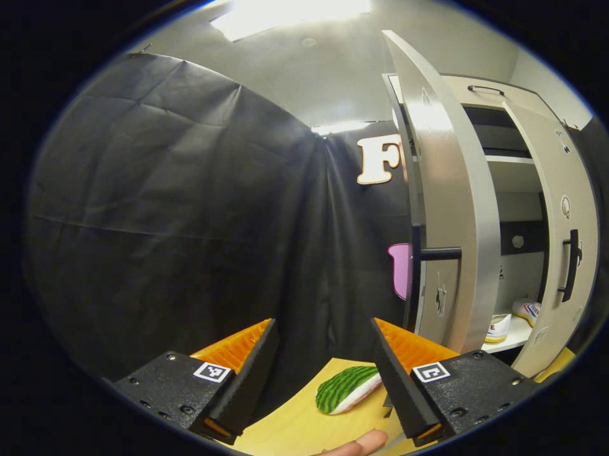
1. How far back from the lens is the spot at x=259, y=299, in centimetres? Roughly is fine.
Depth: 68 centimetres.
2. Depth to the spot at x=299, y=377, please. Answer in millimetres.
Roughly 803 millimetres from the viewpoint.
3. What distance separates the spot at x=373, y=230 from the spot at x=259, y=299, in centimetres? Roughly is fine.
Somewhere around 63 centimetres.
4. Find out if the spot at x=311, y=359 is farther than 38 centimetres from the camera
Yes
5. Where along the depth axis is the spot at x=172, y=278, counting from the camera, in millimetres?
It's about 416 millimetres away.
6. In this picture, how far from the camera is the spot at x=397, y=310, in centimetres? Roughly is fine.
Somewhere near 85 centimetres.
